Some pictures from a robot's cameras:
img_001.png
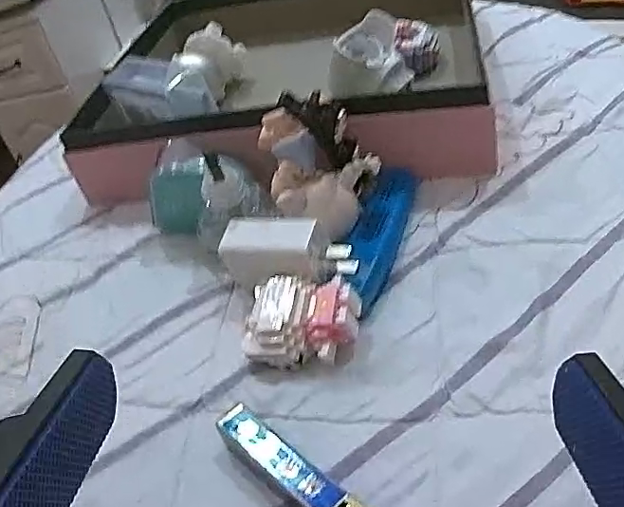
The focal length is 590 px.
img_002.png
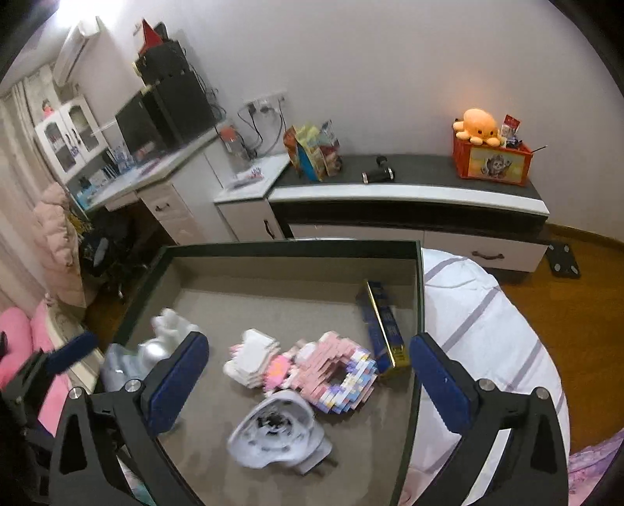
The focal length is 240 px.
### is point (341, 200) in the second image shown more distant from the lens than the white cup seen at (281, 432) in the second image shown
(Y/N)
Y

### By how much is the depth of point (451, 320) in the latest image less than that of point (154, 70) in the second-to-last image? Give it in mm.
223 millimeters

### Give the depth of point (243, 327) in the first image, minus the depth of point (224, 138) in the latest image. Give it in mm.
-764 millimeters

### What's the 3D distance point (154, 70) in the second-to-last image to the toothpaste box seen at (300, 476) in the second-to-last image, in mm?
roughly 301 millimeters

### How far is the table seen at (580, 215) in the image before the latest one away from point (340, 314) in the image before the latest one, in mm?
roughly 144 millimeters

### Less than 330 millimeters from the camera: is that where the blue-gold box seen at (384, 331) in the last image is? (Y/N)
Y

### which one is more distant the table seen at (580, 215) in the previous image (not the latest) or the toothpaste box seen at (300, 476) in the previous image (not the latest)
the table

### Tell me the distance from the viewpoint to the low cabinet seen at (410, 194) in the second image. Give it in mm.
roughly 774 millimeters

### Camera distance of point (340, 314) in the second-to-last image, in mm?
roughly 256 millimeters

